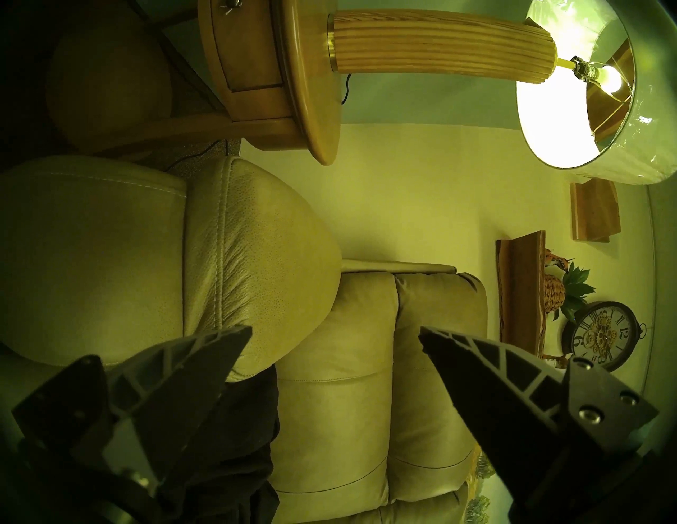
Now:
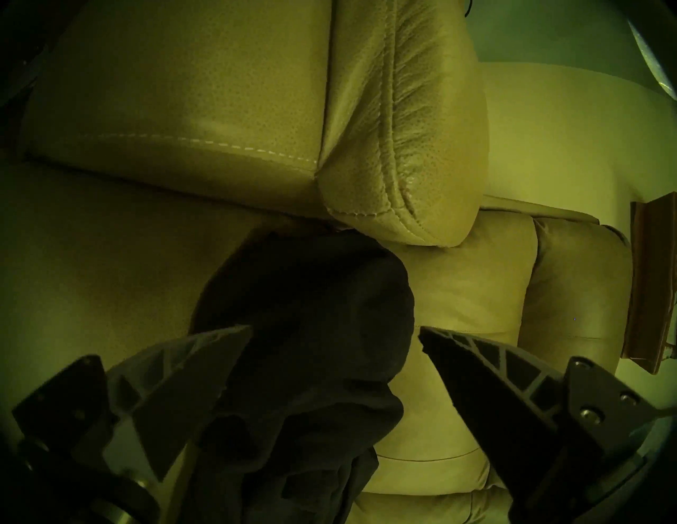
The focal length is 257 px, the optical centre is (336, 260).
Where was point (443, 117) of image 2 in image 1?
[252, 323]
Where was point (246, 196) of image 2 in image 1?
hidden
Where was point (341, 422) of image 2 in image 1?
[221, 488]
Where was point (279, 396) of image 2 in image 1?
[178, 481]
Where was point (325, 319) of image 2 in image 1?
[200, 430]
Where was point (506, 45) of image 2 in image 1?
[389, 108]
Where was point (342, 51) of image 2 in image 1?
[186, 285]
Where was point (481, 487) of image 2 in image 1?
[386, 503]
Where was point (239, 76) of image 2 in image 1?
[121, 327]
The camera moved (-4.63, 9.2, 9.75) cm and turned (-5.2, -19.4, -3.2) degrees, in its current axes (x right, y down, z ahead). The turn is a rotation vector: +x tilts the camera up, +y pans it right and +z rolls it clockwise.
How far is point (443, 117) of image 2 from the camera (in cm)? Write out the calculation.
Same point in image 1: (252, 323)
Lens distortion: too large to triangulate
Estimated depth ≈ 10.9 cm
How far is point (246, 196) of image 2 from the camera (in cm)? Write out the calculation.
Same point in image 1: hidden, so can't triangulate
Estimated depth ≈ 15.7 cm
